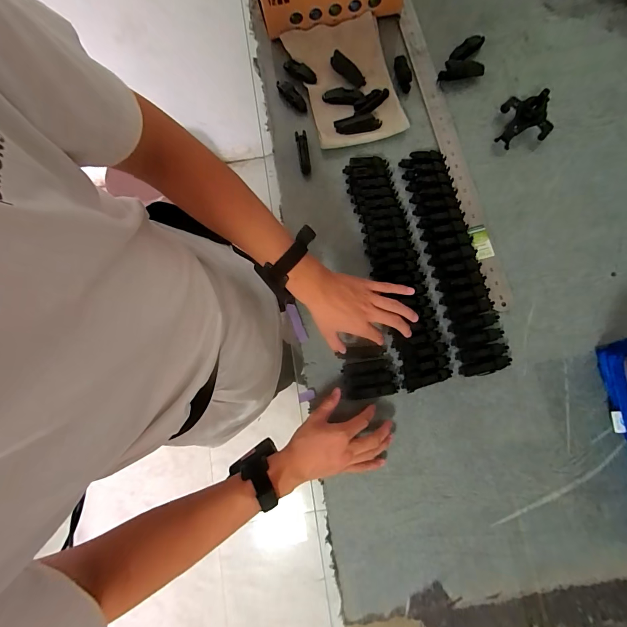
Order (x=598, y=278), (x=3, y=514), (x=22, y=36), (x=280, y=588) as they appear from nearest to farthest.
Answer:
(x=3, y=514) → (x=22, y=36) → (x=598, y=278) → (x=280, y=588)

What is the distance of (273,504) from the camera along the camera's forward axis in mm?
426

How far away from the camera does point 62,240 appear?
0.224 metres

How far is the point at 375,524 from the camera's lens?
1.608 feet

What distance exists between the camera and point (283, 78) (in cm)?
65.0

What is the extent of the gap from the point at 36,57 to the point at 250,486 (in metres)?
0.442

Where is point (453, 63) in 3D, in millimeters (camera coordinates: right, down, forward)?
(278, -490, 621)

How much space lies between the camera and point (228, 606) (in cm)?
132.9

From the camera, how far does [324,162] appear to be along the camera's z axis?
0.620 metres

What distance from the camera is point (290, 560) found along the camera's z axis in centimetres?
132.2

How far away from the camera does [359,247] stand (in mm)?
578

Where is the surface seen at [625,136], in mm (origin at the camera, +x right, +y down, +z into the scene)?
(596, -336, 579)

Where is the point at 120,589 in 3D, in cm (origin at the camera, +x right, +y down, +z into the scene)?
(-18.8, 27.3, 32.9)

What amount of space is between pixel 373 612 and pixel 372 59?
95.8 centimetres

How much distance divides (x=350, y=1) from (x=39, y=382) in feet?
2.656

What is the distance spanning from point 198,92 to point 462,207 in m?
1.134

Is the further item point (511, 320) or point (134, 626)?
point (134, 626)

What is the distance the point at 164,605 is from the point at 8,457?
5.350 feet

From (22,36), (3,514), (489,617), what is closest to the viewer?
(3,514)

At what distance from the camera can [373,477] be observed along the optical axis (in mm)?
500

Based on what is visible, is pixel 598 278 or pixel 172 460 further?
pixel 172 460

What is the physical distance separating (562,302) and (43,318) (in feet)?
2.194
